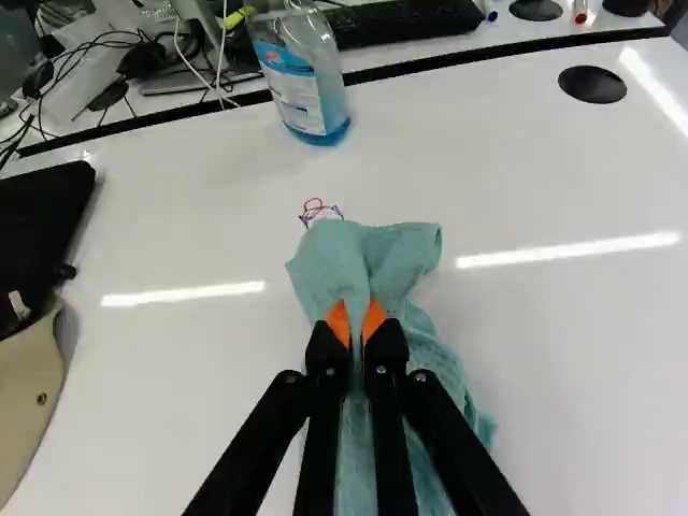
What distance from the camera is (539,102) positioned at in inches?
13.90

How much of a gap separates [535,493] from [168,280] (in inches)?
16.20

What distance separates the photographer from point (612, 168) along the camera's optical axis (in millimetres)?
296

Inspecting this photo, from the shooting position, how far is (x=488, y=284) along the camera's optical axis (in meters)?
0.258

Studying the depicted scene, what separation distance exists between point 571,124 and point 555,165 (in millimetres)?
81

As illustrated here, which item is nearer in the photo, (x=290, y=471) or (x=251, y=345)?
(x=290, y=471)

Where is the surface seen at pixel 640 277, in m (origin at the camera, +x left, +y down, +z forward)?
(-0.279, 0.010, 0.241)

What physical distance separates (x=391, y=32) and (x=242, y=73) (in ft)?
0.883

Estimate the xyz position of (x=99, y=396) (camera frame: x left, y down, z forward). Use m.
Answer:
(0.264, 0.133, 0.259)

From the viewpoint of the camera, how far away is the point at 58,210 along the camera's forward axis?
34.3cm

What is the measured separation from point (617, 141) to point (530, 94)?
13.0 cm

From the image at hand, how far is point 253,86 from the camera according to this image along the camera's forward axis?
0.446 meters

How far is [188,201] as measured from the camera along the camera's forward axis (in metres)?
0.359

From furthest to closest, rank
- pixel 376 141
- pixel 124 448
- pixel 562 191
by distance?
pixel 376 141
pixel 562 191
pixel 124 448

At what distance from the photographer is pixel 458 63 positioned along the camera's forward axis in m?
0.423

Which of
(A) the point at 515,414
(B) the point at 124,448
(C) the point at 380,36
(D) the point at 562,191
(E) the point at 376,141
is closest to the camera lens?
(A) the point at 515,414

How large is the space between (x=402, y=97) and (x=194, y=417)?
48.9 cm

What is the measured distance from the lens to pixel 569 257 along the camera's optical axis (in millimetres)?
259

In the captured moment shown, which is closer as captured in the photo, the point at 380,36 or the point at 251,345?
the point at 251,345

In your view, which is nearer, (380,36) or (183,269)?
(183,269)

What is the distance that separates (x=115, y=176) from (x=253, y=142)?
9.07 inches

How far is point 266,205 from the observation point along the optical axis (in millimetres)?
338

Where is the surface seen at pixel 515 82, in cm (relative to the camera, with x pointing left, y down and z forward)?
(-24.3, -27.8, 37.6)
